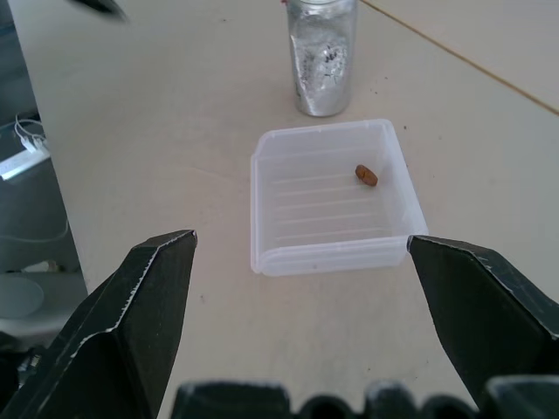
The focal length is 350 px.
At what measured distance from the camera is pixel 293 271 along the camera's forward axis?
23.4cm

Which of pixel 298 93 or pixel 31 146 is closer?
pixel 298 93

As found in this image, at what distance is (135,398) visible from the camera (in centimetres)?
6.4

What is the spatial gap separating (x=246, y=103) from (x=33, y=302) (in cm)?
32.6

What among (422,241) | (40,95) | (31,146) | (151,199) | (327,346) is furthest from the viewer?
(31,146)

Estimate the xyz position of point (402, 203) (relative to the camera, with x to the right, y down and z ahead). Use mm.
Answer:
(84, -4, 232)

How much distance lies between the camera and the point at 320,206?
26.5 centimetres

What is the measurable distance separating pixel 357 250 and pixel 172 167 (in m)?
0.181

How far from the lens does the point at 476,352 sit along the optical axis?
0.242ft

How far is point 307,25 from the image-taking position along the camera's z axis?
0.256 metres

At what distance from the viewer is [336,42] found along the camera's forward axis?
26.7cm

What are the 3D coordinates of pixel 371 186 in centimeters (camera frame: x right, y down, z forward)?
(7.4, -1.8, 27.0)

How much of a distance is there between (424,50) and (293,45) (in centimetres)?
16.3

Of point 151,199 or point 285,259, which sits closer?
point 285,259

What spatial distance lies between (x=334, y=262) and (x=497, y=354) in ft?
0.505

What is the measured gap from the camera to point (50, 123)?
351 mm

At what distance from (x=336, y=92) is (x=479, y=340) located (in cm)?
26.7

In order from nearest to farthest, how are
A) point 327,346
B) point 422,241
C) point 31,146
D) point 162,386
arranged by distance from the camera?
point 162,386
point 422,241
point 327,346
point 31,146

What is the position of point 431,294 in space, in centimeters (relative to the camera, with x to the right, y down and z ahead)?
(4.1, 2.2, 9.1)

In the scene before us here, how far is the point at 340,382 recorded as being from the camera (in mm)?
200

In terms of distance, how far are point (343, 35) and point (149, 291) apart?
0.259 metres

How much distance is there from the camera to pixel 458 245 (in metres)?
0.082

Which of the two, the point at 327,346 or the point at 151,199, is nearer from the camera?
the point at 327,346
